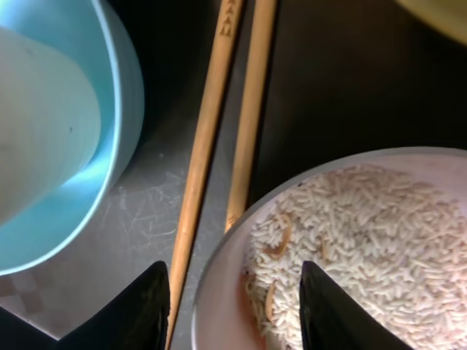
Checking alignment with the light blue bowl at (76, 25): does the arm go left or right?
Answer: left
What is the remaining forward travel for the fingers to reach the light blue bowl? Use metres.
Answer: 0.067
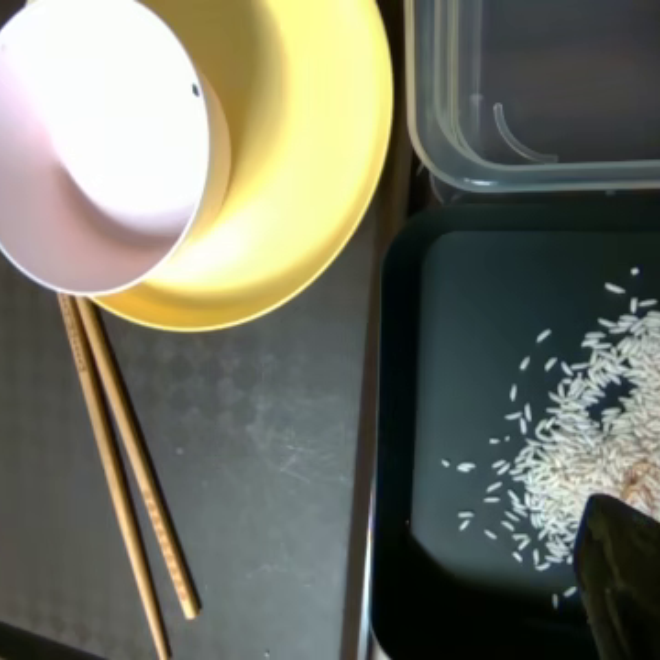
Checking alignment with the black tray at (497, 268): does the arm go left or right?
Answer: right
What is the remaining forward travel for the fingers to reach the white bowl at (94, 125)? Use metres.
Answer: 0.226
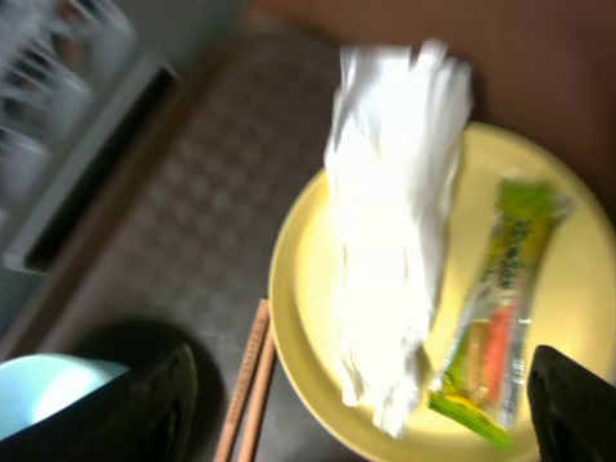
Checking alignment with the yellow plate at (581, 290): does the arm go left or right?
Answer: right
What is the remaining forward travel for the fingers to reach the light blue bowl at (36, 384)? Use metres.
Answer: 0.092
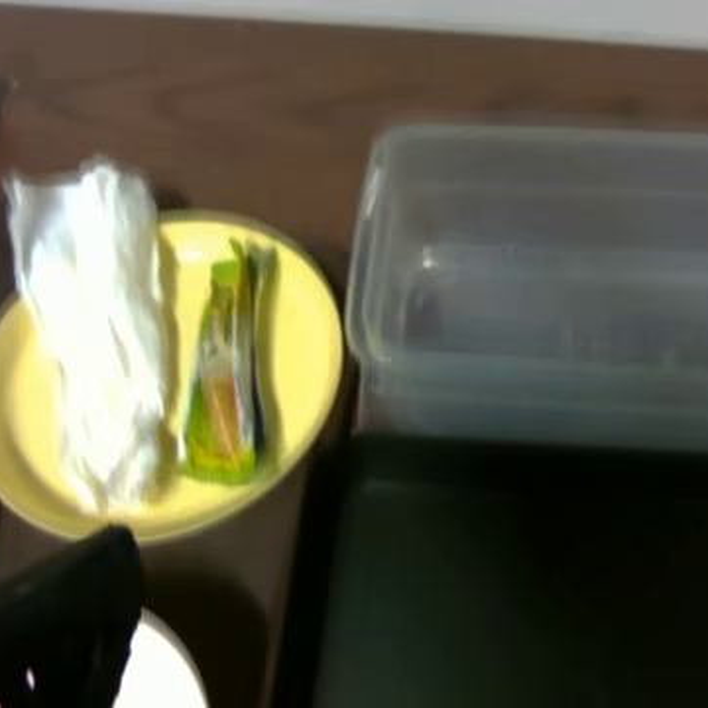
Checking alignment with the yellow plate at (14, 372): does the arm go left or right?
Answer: left
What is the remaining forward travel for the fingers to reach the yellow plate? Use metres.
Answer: 0.224
